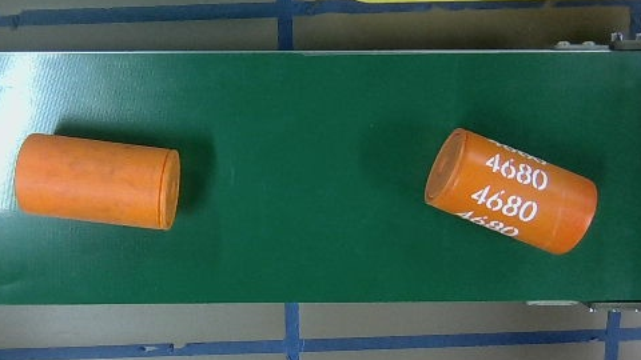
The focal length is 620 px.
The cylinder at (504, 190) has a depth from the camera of 331 mm.
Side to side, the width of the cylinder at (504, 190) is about 45 mm.
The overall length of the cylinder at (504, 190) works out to 89 mm.
